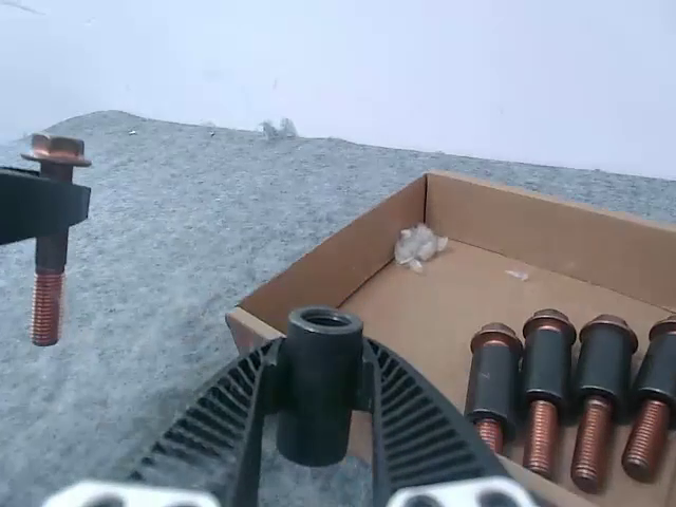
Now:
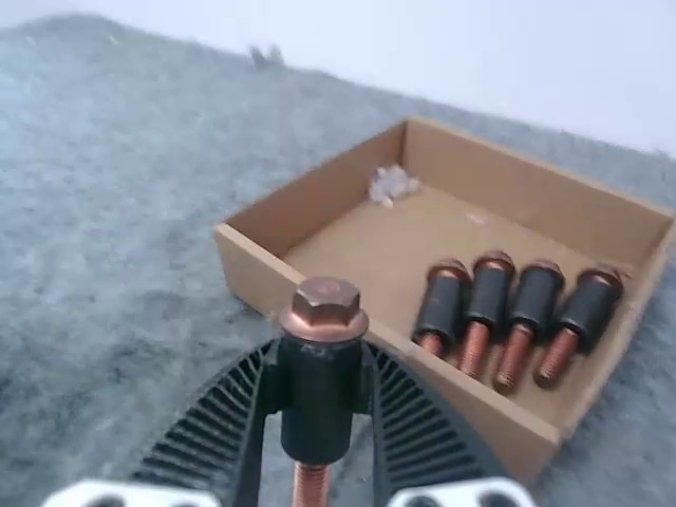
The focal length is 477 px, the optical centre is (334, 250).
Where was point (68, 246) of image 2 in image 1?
[80, 346]
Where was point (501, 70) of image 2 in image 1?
[520, 115]
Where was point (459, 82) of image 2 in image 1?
[478, 133]
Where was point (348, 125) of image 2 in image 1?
[366, 188]
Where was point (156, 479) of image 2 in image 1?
on the gripper
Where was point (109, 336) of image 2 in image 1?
[120, 447]
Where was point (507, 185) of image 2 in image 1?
[547, 234]
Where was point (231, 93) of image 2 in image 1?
[247, 170]
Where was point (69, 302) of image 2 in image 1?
[79, 409]
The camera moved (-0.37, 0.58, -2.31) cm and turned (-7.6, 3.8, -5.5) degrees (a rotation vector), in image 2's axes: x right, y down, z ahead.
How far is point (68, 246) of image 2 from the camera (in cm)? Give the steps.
Match in image 1: (80, 346)
Lens distortion: small
With the camera's turn undone = (80, 346) rotated by (7.6, -3.8, 5.5) degrees = (37, 257)
Parallax in x = 37 - 68 = -31 px
Pixels from centre = 37 - 334 = -297 px
Depth = (focal length · move right - pixels from centre · move ahead) / parallax = (477 · (-0.37) - (-297) · (-2.31)) / (-31) = (-176.49 - 686.07) / (-31) = -862.56 / (-31) = 27.8 cm
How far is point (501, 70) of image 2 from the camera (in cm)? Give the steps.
Match in image 1: (520, 115)
Lens distortion: small
With the camera's turn undone = (520, 115) rotated by (7.6, -3.8, 5.5) degrees = (507, 66)
Parallax in x = 507 - 501 = 6 px, too small to triangulate
Depth ≈ 39.5 cm
